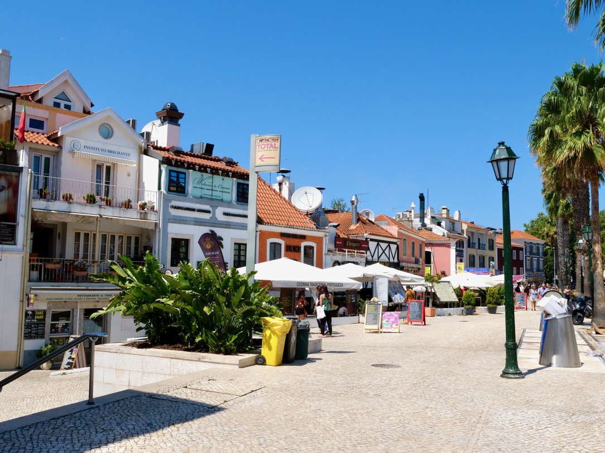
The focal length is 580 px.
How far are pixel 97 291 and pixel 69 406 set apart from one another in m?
16.7

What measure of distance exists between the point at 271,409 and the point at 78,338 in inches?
108

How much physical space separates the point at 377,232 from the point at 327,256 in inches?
401

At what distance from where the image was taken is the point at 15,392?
14020 millimetres

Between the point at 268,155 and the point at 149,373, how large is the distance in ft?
18.0

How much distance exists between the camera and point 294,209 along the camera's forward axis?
34.9 meters

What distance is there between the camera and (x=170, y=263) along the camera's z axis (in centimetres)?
2650

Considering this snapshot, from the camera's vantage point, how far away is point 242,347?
1173cm

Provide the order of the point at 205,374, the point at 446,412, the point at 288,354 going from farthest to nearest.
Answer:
1. the point at 288,354
2. the point at 205,374
3. the point at 446,412

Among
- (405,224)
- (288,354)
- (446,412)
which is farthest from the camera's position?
(405,224)

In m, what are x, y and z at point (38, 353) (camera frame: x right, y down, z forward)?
(-9.53, 4.60, 21.17)

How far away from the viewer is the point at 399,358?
13.1 metres

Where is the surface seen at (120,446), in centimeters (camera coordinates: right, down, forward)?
(-183, 222, 588)

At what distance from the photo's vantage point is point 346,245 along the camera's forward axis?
128ft

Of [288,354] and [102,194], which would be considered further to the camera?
[102,194]

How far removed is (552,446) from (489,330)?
1679 centimetres

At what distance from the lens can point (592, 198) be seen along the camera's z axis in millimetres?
20340

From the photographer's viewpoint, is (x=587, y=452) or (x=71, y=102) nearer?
(x=587, y=452)

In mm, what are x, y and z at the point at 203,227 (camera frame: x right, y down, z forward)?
(-4697, 41, 27602)

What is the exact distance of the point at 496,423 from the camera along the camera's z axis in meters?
6.95

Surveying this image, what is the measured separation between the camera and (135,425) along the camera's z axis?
22.1 feet

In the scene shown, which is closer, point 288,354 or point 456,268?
point 288,354

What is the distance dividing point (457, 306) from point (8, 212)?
83.8ft
